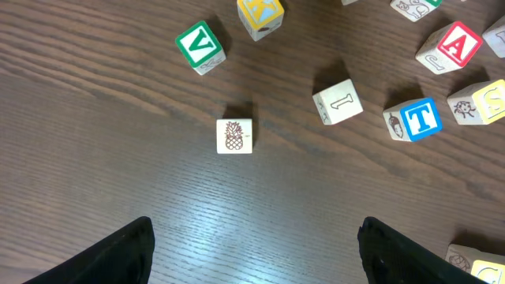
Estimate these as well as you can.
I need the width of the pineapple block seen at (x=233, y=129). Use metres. 0.030 m
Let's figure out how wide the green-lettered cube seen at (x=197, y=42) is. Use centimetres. 2.9 cm
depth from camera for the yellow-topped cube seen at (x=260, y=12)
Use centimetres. 21.1 cm
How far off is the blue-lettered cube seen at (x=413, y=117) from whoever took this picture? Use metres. 0.216 m
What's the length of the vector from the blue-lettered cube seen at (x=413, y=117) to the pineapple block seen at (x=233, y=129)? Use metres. 0.153 m
